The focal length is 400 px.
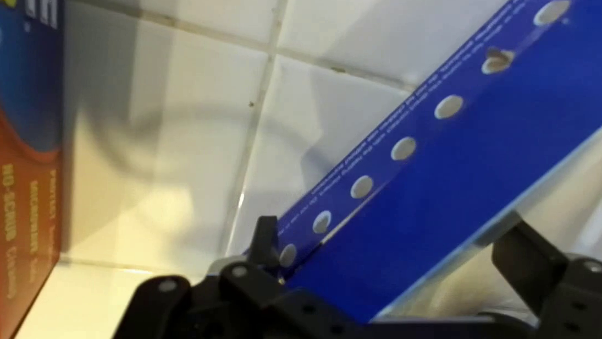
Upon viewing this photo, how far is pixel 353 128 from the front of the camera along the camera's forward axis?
166 millimetres

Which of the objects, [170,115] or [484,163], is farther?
[170,115]

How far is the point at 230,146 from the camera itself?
0.163 metres

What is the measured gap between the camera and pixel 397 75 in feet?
0.517

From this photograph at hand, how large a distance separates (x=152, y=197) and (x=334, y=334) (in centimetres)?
11.4

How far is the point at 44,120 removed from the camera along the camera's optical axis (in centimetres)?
12.9

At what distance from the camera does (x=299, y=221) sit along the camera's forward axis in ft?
0.548

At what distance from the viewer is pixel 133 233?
0.587 feet

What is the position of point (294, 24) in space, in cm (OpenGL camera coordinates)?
(-0.2, 5.0, -14.2)

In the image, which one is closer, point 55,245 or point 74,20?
point 74,20

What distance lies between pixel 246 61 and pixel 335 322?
0.320 feet

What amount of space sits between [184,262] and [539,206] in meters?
0.179

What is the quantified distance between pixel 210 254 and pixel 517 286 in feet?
0.425

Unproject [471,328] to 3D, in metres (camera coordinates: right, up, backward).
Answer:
(0.039, -0.037, -0.091)

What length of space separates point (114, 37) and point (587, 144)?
0.144 metres

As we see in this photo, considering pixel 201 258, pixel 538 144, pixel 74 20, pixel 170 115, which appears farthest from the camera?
pixel 201 258

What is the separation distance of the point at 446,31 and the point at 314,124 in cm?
6.1

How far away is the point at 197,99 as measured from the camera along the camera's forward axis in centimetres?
15.1

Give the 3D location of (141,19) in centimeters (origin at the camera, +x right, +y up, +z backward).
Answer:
(-5.2, 4.9, -13.5)

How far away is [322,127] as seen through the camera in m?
0.164

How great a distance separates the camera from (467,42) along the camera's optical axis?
0.151m

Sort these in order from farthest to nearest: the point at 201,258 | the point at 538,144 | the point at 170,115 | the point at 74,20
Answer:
1. the point at 201,258
2. the point at 170,115
3. the point at 74,20
4. the point at 538,144

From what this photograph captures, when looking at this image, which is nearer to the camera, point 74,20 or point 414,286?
point 414,286
